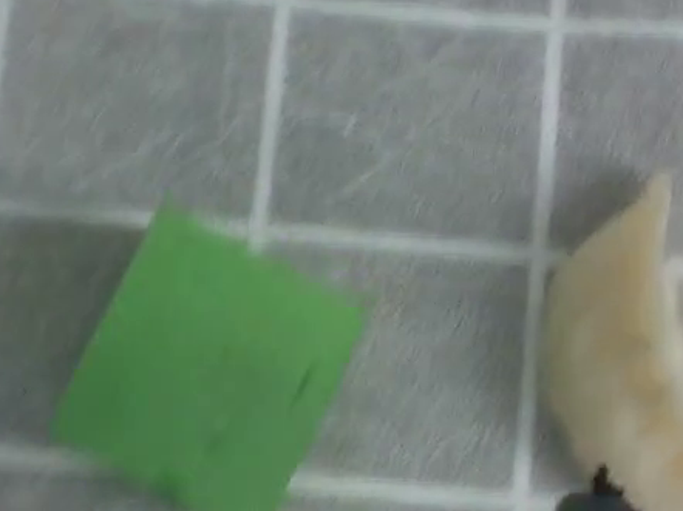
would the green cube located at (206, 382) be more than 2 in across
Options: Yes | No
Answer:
No
